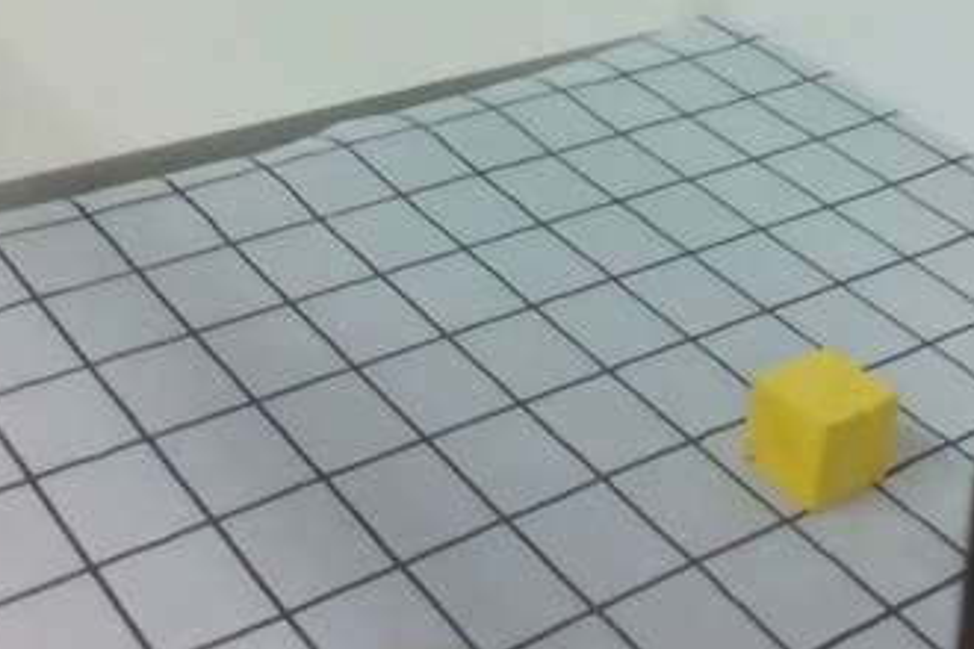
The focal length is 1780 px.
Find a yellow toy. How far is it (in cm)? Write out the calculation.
Location: (819, 432)
Edge pixels: (773, 482), (863, 373)
Apparent size = √((863 − 773)² + (482 − 373)²) = 141 px
True size ≈ 4.6 cm
Depth = focal length × true size / apparent size = 1780 × 4.6 / 141 = 58.1 cm
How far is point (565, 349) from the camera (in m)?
0.636
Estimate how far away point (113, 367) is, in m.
0.609
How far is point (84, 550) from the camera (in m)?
0.532
